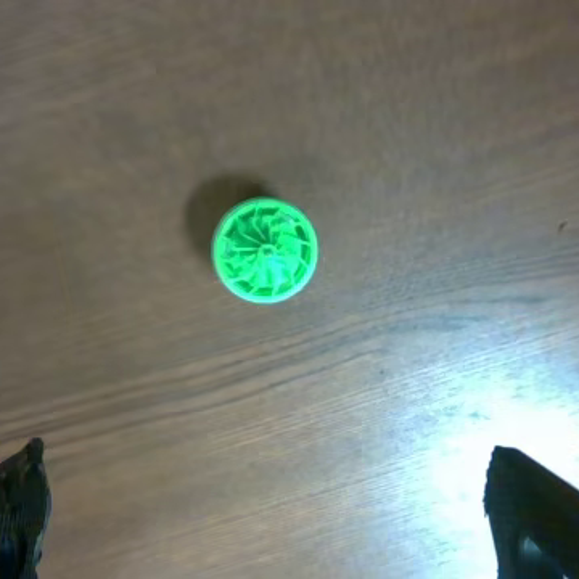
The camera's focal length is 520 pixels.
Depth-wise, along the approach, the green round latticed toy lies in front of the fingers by 0.17m.
